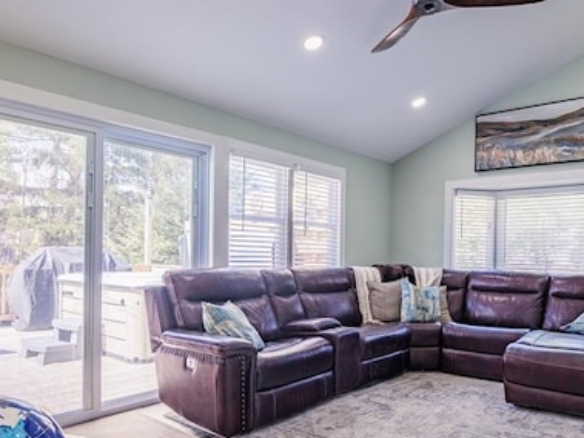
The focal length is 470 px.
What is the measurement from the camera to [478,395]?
3.68 metres

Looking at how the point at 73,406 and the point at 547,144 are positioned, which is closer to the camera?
the point at 73,406

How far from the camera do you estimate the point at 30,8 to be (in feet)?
9.93

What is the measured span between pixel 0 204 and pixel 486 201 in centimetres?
483

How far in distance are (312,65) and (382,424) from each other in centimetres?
296

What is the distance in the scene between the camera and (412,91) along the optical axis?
191 inches

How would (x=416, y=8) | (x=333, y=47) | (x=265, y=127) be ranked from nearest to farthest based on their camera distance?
(x=416, y=8)
(x=333, y=47)
(x=265, y=127)

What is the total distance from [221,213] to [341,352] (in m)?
1.67

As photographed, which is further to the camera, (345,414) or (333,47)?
(333,47)

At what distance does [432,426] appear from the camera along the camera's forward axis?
9.88ft

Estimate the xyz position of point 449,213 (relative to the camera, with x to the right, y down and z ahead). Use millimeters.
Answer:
(2003, -66, 5734)

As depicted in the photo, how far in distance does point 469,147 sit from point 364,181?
137 cm

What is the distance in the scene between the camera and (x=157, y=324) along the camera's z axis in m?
3.53

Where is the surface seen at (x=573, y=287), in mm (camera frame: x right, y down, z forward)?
(2815, 679, 4300)

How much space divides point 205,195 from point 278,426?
7.02 ft

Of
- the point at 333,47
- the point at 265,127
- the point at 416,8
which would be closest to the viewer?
the point at 416,8

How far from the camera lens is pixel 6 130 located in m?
3.28

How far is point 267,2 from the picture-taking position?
3349mm

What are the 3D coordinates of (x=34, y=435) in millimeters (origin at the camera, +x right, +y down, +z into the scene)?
(-444, 380, 845)

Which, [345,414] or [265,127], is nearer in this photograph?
[345,414]

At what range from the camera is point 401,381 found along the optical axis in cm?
417

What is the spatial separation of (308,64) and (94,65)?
1.63 meters

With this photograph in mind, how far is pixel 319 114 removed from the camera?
491cm
